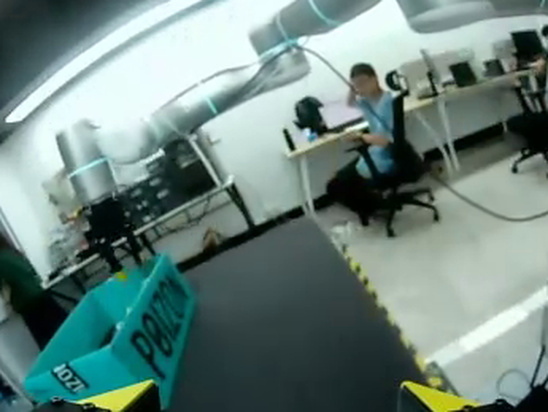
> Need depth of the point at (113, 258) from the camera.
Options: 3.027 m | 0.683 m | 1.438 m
0.683 m
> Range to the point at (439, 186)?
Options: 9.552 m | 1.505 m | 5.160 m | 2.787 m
2.787 m
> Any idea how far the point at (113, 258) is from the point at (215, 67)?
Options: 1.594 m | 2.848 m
2.848 m
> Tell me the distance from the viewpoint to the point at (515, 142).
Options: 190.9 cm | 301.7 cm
301.7 cm
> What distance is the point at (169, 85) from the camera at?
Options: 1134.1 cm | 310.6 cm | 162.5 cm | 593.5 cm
310.6 cm
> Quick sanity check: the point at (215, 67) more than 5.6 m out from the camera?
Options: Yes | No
No
